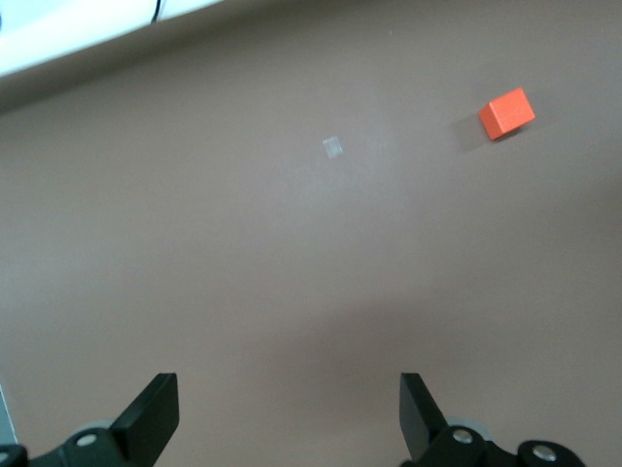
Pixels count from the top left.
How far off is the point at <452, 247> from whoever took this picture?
58.1 centimeters or so.
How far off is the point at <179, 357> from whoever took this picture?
62.8 centimeters or so.
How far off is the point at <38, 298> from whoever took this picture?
65.0 centimeters or so.
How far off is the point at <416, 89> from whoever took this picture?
58.1 centimeters or so.
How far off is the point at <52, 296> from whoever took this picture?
64.7 centimeters or so.
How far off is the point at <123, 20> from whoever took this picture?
60.4 centimeters or so.
